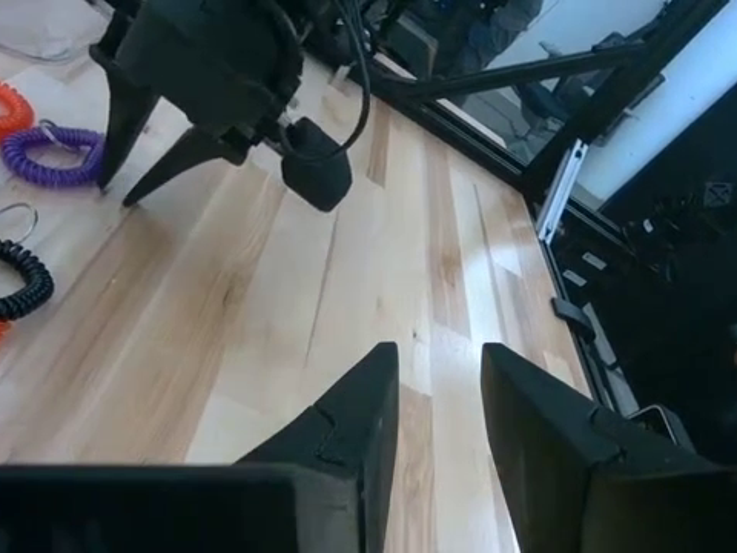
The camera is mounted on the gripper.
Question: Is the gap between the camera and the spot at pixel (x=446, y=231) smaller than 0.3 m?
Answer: nope

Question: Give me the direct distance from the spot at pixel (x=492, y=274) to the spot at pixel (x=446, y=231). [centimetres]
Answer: ~6.3 cm

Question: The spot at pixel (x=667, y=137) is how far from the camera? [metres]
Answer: ~2.943 m

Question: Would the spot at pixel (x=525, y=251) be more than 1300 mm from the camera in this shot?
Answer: nope

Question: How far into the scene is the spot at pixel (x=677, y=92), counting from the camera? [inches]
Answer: ~116.8 in

